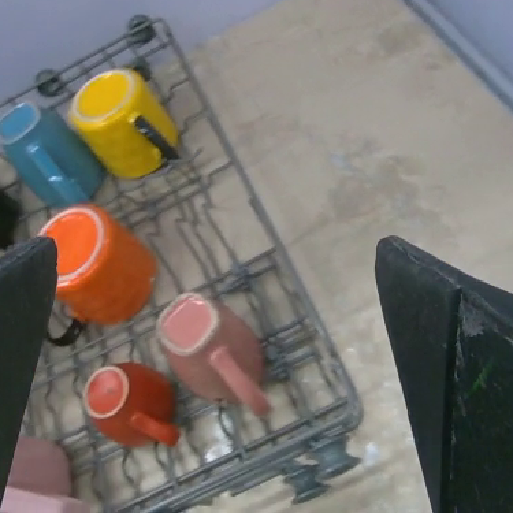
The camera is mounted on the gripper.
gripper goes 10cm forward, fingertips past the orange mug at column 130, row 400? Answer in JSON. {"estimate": true}
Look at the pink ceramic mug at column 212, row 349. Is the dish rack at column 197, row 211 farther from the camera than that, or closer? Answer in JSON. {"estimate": "farther"}
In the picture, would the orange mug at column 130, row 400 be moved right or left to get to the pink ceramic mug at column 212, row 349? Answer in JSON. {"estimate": "right"}
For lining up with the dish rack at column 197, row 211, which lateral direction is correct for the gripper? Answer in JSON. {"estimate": "left"}
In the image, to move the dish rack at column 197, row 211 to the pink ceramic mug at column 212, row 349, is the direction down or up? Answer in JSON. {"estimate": "down"}
